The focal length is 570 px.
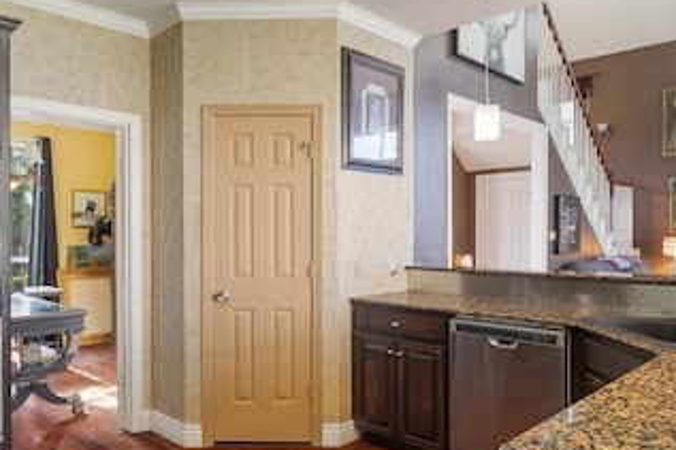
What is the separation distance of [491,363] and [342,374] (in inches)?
38.5

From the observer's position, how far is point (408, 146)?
396cm

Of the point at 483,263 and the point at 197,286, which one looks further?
the point at 483,263

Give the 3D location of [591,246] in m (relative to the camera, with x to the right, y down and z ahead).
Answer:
(3.00, 0.27, 6.97)

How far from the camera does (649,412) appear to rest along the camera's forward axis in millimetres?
1277

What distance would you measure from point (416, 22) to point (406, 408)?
2.44 meters

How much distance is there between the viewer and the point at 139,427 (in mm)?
3530

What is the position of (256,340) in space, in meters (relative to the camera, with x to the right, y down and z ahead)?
(-0.50, 0.70, 3.40)

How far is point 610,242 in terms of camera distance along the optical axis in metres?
7.45

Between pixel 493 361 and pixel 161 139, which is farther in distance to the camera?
pixel 161 139

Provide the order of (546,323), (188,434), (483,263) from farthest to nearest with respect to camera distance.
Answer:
(483,263) > (188,434) > (546,323)

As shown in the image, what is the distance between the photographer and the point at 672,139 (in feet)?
27.8

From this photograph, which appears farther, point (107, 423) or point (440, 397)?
point (107, 423)

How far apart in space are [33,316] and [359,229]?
2078mm

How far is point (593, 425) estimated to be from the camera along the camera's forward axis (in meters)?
1.18

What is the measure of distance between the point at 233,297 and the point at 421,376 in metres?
1.19

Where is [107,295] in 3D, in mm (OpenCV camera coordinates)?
(-2676, 819, 6347)

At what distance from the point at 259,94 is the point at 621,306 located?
2.33 meters

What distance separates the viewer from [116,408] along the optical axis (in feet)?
13.1

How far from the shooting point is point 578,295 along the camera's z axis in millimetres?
3252

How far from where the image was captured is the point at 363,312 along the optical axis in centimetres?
349

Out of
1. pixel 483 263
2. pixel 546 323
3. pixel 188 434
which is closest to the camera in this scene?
pixel 546 323

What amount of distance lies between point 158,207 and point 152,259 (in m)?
0.34
